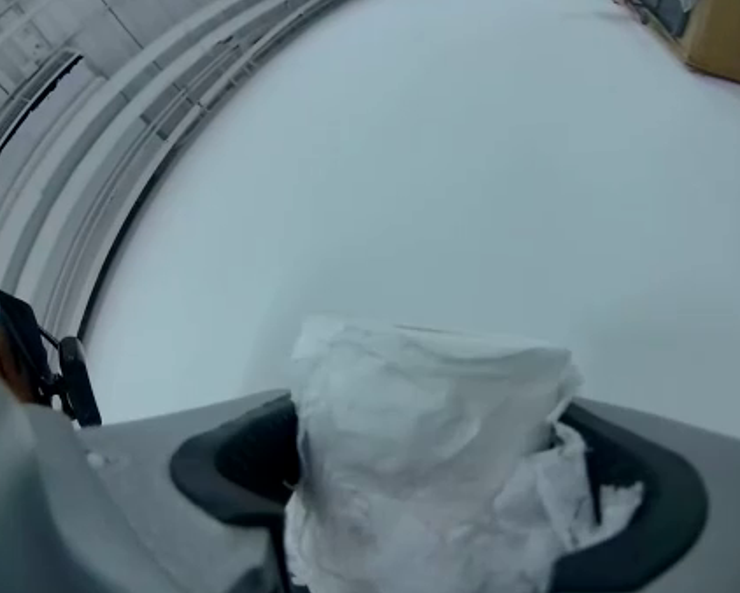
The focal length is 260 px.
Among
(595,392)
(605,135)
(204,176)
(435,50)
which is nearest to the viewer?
(595,392)

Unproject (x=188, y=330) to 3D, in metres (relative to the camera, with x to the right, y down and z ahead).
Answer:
(-0.355, 0.072, 0.492)

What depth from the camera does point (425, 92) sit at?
42.2 cm

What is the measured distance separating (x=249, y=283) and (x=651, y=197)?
572 millimetres

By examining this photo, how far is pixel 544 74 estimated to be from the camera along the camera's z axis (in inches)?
11.73

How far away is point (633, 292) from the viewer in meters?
0.17

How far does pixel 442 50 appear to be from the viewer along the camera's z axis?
0.47m

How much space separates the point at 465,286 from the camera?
260 mm

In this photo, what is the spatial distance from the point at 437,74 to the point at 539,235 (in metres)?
0.45

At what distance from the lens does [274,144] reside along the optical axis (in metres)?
0.63

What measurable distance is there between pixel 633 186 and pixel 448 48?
0.57 metres

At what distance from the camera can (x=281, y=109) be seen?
75.0 cm

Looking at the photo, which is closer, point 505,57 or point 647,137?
point 647,137

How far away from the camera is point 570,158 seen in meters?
0.24

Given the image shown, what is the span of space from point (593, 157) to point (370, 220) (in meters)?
0.30

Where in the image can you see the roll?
(425, 478)

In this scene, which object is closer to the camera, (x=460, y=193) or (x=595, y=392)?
(x=595, y=392)

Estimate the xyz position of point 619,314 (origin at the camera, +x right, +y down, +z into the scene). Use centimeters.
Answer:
(21.8, 2.3, 17.3)
